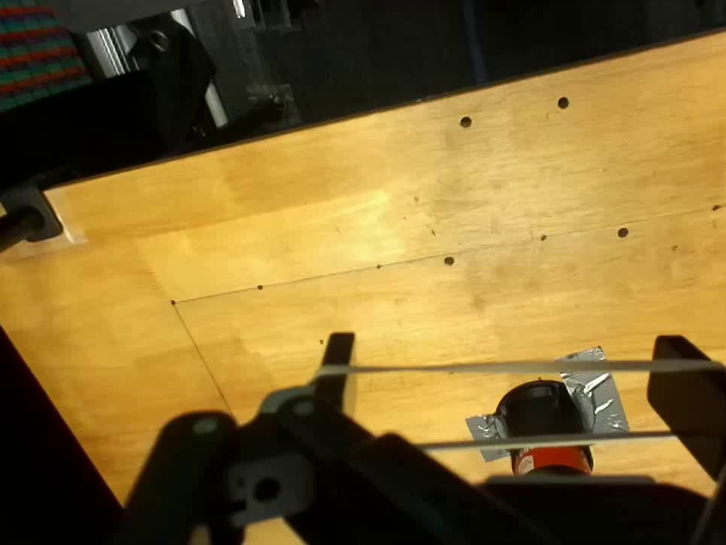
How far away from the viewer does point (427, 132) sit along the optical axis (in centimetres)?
48.1

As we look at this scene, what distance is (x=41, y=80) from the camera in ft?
3.719

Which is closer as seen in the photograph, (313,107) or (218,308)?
(218,308)

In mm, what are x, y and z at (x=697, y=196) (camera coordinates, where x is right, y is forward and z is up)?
(292, 466, 67)

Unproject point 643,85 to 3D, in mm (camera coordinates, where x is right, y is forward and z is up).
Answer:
(224, 431, 150)

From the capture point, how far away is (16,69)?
1.089 m

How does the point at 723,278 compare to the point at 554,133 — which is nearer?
the point at 554,133

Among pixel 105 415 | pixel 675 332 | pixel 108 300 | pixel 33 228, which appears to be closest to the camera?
pixel 675 332

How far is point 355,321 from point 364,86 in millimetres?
873

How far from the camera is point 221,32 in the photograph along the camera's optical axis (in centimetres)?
132.6

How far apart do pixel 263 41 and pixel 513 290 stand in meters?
1.023

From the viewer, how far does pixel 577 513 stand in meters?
0.084

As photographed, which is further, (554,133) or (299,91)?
(299,91)

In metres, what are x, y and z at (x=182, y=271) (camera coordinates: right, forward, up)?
(-0.189, 0.601, 0.001)

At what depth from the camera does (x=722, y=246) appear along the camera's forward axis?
19.06 inches

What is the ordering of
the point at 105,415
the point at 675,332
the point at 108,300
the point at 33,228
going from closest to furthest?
the point at 675,332, the point at 33,228, the point at 108,300, the point at 105,415

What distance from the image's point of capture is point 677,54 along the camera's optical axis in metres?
0.415

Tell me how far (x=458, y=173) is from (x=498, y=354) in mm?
208

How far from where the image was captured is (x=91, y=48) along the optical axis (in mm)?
1268

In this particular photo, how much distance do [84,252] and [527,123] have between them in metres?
0.471

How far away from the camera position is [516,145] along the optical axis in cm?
47.3

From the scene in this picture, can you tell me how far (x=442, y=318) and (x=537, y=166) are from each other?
18.5cm
